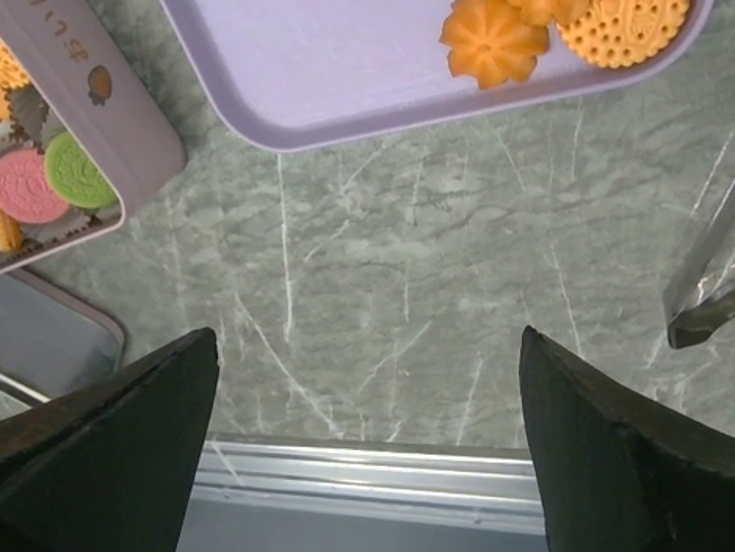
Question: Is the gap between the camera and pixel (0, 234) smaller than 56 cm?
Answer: yes

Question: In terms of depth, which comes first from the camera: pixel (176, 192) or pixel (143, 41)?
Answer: pixel (143, 41)

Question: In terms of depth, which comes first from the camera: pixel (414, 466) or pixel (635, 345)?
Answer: pixel (635, 345)

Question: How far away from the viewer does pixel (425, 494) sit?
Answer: 48.6 cm

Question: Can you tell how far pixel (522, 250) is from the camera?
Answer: 31.7 cm

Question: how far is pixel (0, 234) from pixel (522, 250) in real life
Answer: 30.9 cm

